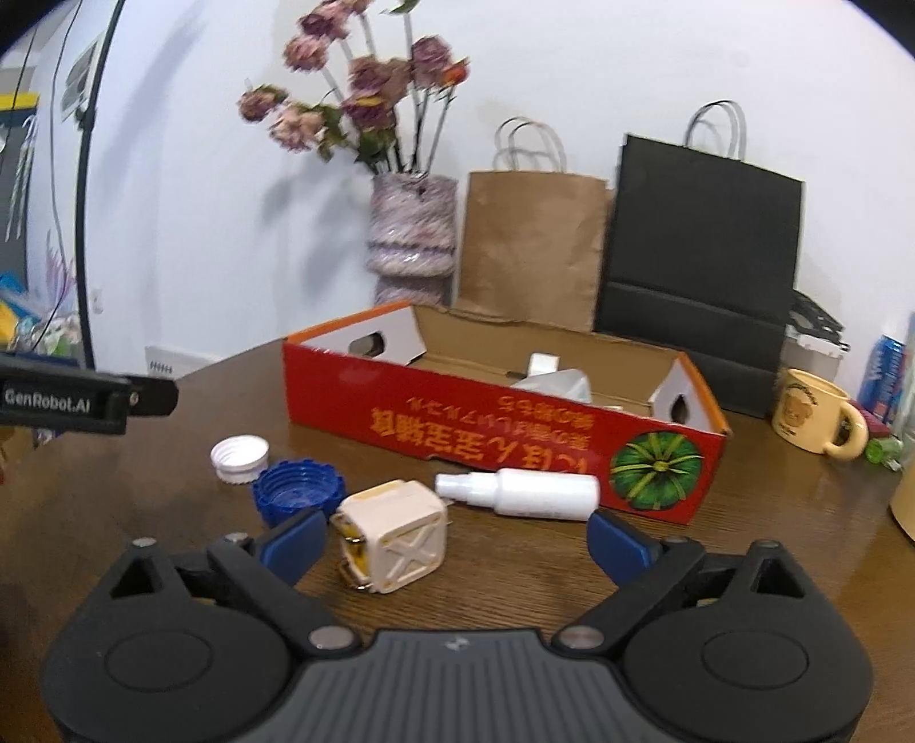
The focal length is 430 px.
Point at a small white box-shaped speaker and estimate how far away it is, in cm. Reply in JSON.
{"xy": [392, 527], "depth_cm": 17.8}
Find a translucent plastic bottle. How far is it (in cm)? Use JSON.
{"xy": [529, 494], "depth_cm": 24.5}
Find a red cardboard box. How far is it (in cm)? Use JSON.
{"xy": [405, 378], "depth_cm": 28.4}
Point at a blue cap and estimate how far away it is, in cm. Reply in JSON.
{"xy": [287, 488], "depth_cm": 23.8}
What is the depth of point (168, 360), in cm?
99.0
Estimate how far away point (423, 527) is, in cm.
19.0
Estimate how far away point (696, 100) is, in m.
0.432
